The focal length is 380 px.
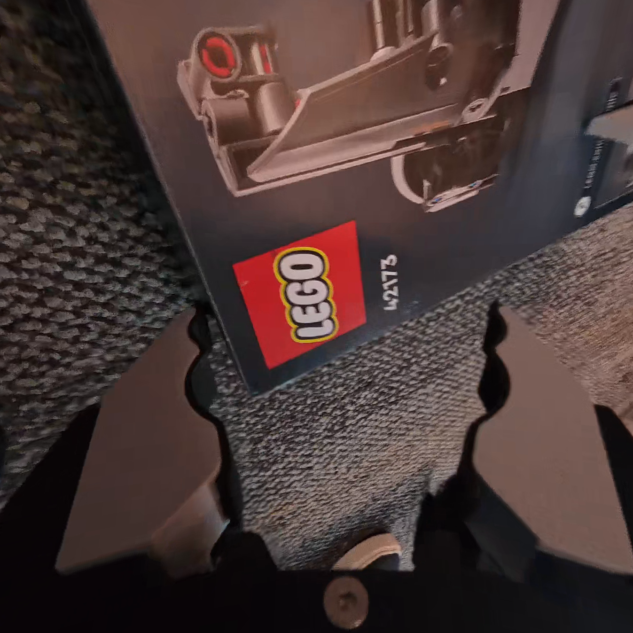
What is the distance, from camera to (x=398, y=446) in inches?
13.28

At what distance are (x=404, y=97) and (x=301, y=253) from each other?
0.05 m

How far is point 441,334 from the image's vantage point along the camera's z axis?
29.0 cm

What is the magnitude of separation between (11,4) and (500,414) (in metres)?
0.17

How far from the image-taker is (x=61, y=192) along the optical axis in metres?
0.14

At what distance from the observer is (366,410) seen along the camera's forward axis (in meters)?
0.28

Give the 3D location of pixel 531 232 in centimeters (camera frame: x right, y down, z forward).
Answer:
(9.5, -3.6, 16.1)

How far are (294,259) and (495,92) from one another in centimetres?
8.2

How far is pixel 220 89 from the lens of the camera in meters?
0.09

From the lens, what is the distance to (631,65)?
14.4 centimetres

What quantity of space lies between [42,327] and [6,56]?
0.286 ft

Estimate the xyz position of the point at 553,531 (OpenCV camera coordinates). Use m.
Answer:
(0.038, 0.035, 0.056)

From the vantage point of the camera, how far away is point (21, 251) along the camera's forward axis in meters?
0.14

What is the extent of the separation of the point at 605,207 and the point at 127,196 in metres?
0.22

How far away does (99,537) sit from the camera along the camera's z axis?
0.202 feet

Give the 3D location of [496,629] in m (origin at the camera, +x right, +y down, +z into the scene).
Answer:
(0.022, 0.039, 0.042)

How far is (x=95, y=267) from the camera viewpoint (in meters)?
0.15
